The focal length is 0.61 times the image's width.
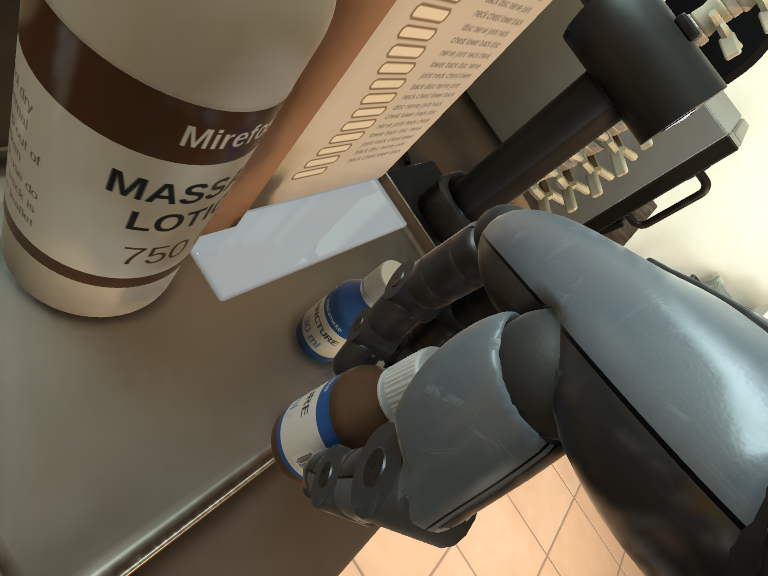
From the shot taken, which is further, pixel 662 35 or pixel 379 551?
pixel 379 551

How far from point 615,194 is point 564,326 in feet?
1.779

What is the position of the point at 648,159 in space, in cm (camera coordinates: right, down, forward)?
(29.0, -14.1, 52.2)

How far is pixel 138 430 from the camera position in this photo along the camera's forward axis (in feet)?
0.728

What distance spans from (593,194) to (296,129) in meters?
0.320

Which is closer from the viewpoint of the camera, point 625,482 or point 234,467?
point 625,482

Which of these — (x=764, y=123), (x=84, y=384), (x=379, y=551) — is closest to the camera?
(x=84, y=384)

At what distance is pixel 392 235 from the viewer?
1.316 ft

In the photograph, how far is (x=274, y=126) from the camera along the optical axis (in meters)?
0.218

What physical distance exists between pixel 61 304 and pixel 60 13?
0.463ft

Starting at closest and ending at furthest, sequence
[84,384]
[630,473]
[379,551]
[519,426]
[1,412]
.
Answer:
[630,473] < [519,426] < [1,412] < [84,384] < [379,551]

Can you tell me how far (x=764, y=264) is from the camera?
1.933 m

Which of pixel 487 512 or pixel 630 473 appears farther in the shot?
pixel 487 512

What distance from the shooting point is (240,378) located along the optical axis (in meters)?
0.263

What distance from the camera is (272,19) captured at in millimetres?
117

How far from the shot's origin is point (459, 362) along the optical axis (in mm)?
91

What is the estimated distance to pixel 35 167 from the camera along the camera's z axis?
15.6 centimetres

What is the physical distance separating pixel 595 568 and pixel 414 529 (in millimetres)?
2040

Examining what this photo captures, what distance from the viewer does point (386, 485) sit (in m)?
0.103

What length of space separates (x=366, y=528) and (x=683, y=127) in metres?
0.495

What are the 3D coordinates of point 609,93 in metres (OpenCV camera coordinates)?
(0.155, -0.133, 0.326)

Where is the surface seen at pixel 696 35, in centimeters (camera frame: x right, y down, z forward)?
(19.4, -15.7, 29.5)

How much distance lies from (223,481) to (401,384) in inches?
5.48
